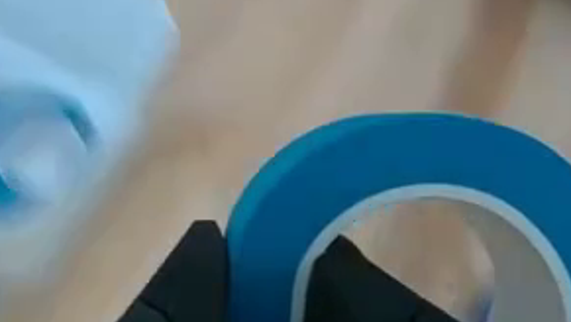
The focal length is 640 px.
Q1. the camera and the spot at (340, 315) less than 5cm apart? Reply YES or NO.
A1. NO.

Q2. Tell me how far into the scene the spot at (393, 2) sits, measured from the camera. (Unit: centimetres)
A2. 44.1cm.

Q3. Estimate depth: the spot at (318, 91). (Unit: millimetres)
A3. 383mm.

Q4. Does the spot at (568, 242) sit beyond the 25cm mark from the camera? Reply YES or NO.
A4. NO.

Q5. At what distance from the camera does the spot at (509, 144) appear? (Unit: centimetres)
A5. 10.3cm.

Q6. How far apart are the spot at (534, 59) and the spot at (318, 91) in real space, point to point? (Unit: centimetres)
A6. 16.0cm.

